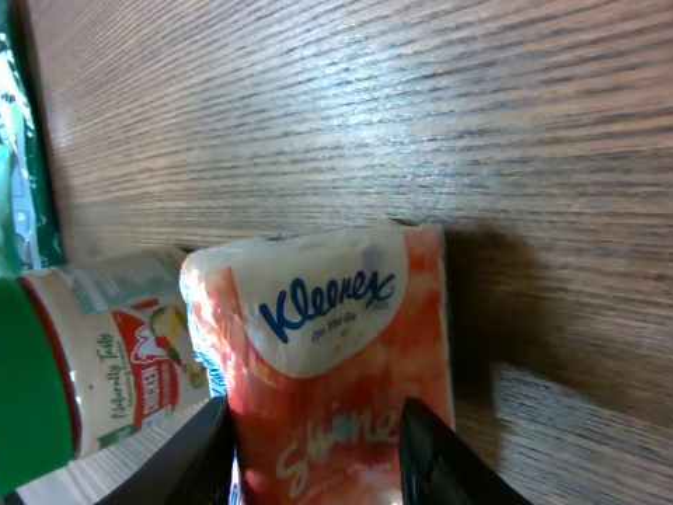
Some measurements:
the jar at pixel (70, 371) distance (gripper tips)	8.1 centimetres
